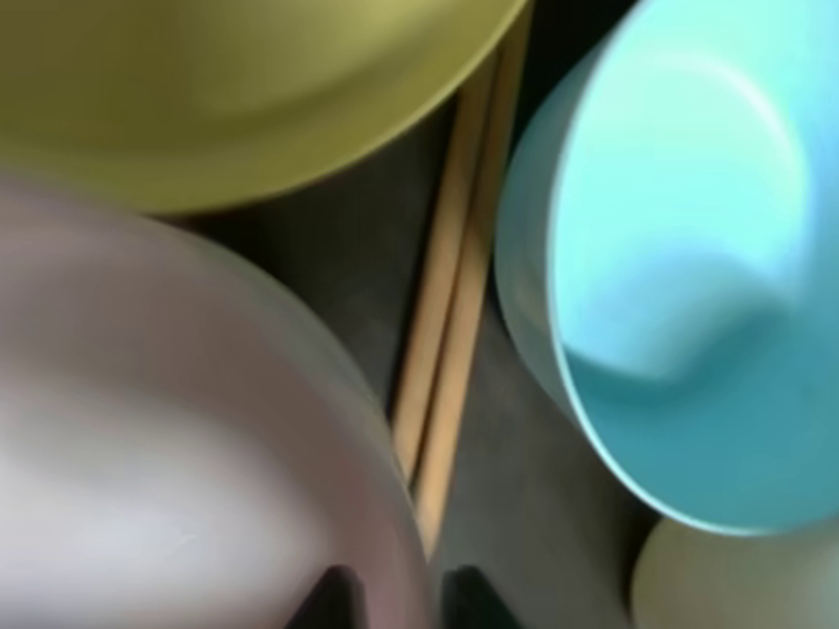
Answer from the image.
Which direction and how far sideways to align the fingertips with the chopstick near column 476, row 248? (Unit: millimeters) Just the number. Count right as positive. 20
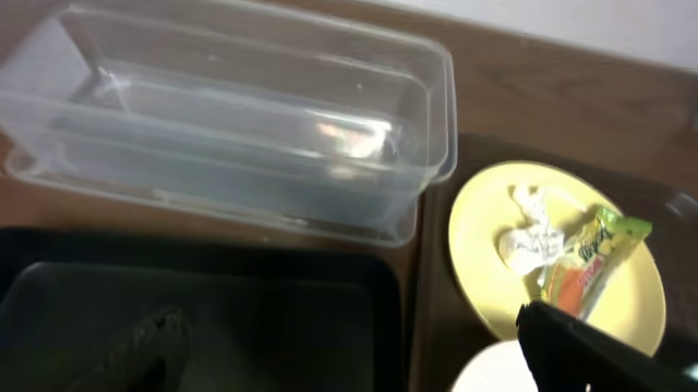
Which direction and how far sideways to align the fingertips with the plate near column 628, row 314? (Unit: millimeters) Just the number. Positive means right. 229
